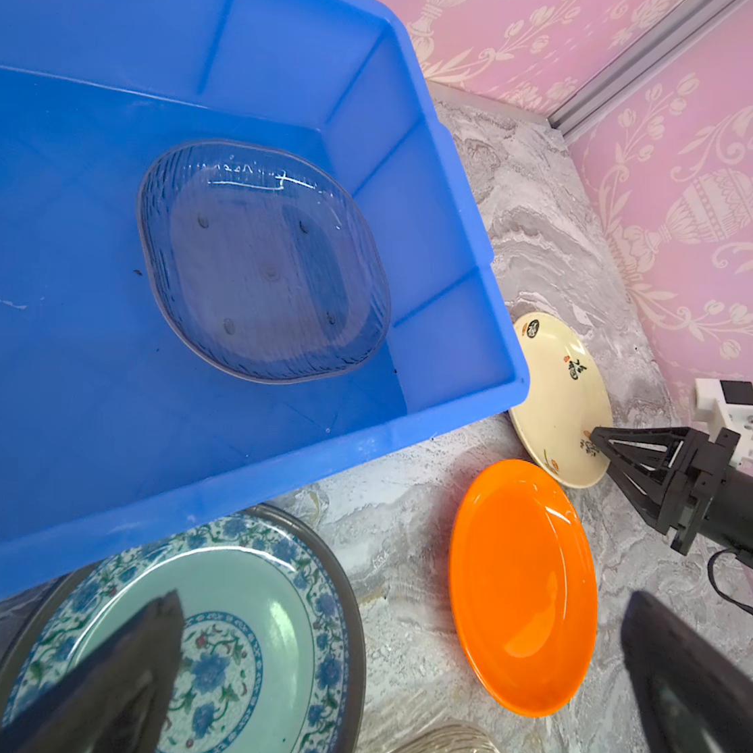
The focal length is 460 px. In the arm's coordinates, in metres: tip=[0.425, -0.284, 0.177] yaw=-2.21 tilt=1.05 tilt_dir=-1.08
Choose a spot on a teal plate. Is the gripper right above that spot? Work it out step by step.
Teal plate: pixel (207, 662)
Going straight down, the gripper lands at: (199, 599)
Error right in the picture: about 0.007 m
Error up in the picture: about -0.023 m
Picture right, in the arm's axes = (cos(yaw), sin(yaw)) = (cos(-2.21), sin(-2.21)) = (-0.597, -0.803)
Picture up, in the arm's axes = (-sin(yaw), cos(yaw)) = (0.803, -0.597)
Move = error right * picture right + error up * picture up = 0.007 * (-0.597, -0.803) + (-0.023) * (0.803, -0.597) = (-0.023, 0.008) m
New position = tip + move = (0.425, -0.284) + (-0.023, 0.008) = (0.402, -0.276) m
Length of the move = sqrt((-0.023)^2 + 0.008^2) = 0.024 m
Lined up (within 0.02 m)? 0.024 >= 0.02, so no
